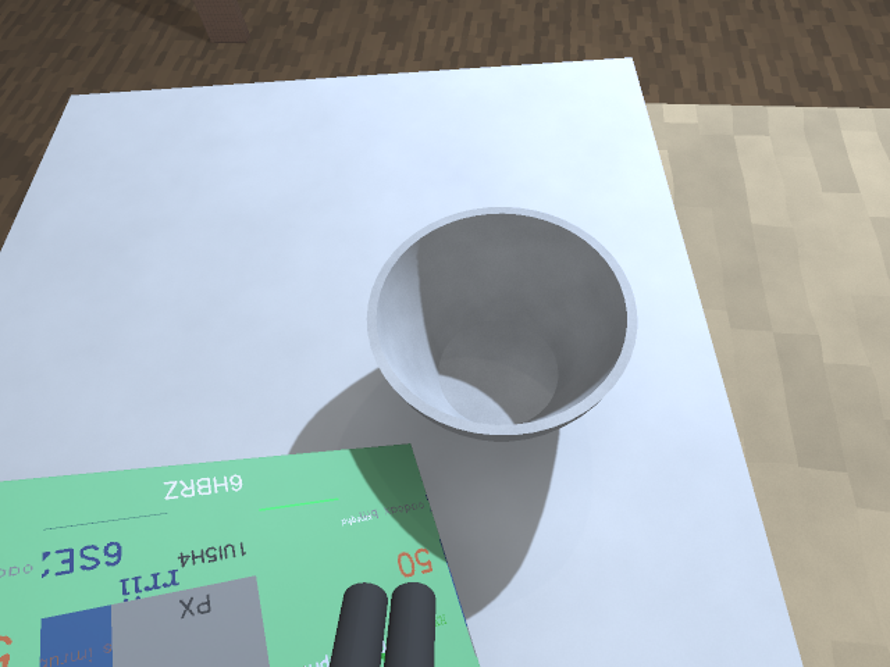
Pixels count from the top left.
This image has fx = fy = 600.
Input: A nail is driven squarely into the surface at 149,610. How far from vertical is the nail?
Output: 33°
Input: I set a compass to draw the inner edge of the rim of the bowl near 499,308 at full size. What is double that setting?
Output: 11 centimeters
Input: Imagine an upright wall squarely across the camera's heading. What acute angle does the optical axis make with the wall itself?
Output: 31°
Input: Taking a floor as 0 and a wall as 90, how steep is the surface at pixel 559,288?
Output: 68°
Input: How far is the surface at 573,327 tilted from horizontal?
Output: 66°
